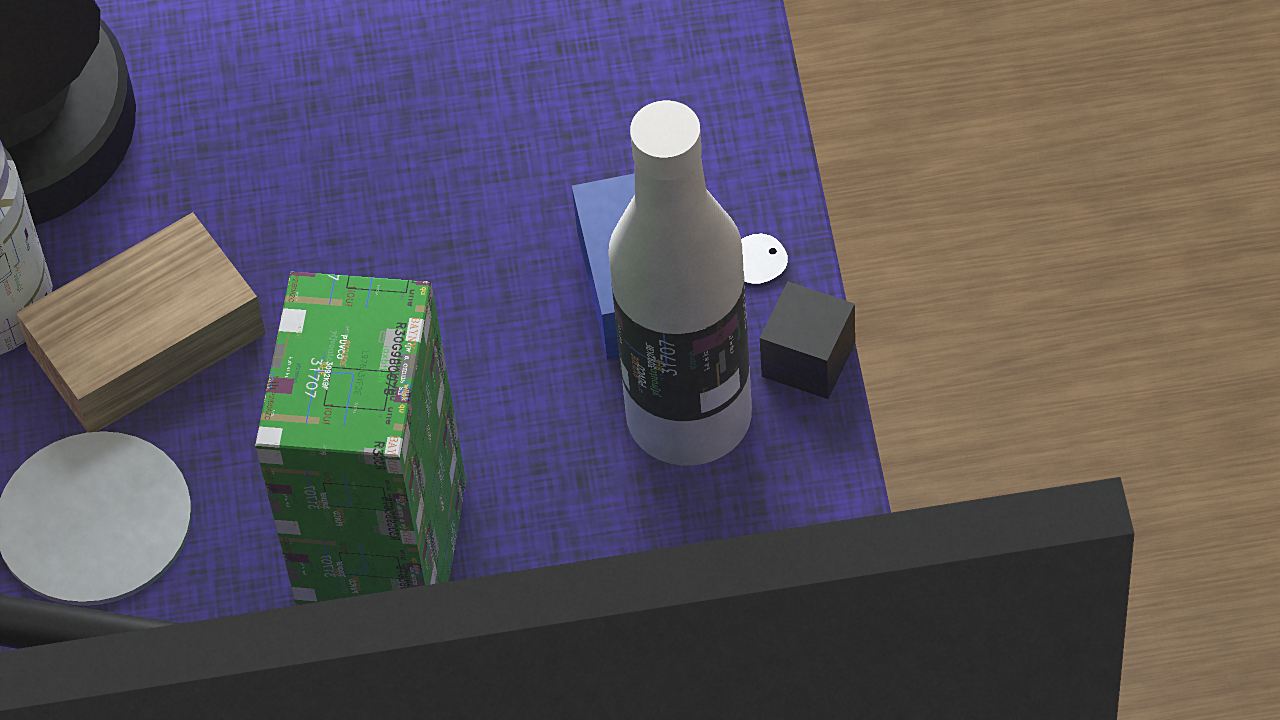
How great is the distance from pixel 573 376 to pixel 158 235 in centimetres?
21.3

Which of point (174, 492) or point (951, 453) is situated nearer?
point (174, 492)

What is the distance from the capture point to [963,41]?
3.236m

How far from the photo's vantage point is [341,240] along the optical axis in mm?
2030

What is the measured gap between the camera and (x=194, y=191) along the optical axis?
205.0 cm

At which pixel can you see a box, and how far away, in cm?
(361, 438), 176.5 cm

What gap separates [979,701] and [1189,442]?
1740mm

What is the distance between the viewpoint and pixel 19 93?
1973 millimetres

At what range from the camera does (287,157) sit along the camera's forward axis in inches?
81.03

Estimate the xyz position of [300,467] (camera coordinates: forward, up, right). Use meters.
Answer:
(1.778, -0.046, -0.146)

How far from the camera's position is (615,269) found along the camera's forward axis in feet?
6.044

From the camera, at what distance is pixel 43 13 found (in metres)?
1.936

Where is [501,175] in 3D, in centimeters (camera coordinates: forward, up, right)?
(204.5, 9.1, -6.9)

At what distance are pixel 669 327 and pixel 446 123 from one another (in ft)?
0.863

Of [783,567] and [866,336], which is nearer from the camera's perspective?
[783,567]

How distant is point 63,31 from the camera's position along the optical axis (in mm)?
1954

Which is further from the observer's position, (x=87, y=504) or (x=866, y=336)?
(x=866, y=336)

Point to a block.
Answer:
(807,340)

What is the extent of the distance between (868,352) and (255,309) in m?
1.161
